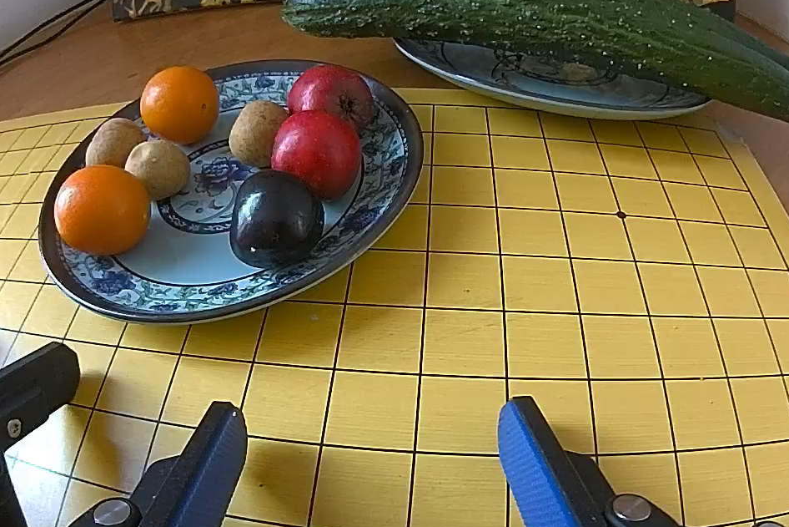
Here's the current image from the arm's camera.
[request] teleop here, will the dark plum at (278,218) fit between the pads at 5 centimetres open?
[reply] Yep
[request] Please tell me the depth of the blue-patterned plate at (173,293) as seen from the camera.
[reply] 15.1 centimetres
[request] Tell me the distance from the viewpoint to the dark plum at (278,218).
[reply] 14.1 centimetres
